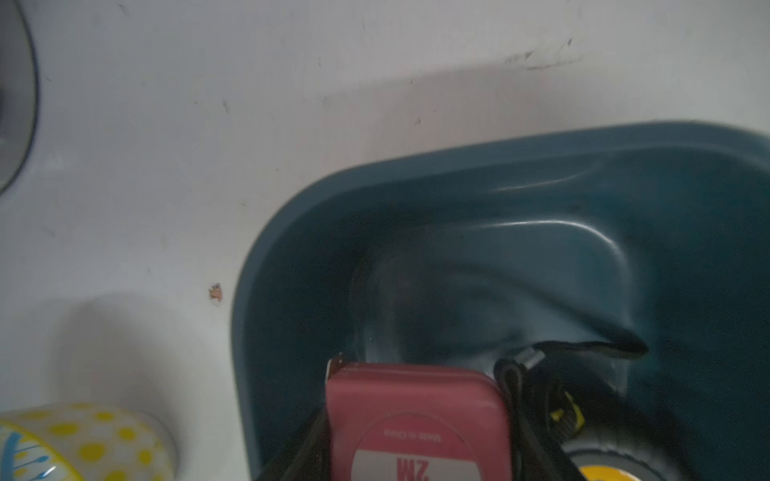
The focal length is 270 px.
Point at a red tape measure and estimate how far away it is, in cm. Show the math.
Pixel: (416, 416)
Edge pixels: (327, 419), (508, 419)
Size in the image = 508 - 327 = 181 px
True size ≈ 5.5 cm
Depth = focal length × true size / size in the image = 270 × 5.5 / 181 = 8.2 cm
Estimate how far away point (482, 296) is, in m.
0.130
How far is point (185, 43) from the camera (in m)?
0.151
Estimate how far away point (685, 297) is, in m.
0.099
